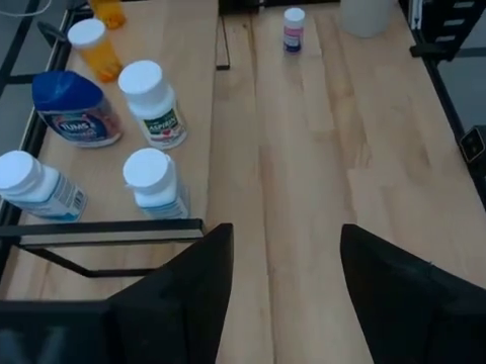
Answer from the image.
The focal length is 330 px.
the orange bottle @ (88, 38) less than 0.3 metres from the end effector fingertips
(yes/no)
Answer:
No
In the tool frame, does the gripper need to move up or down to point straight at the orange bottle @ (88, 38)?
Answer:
Up
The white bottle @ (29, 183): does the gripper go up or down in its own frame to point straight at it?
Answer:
Down
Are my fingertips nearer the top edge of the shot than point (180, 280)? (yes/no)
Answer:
Yes
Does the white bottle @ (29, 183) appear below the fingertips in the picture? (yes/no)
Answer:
No
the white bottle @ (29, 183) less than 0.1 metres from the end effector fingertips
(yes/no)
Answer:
No
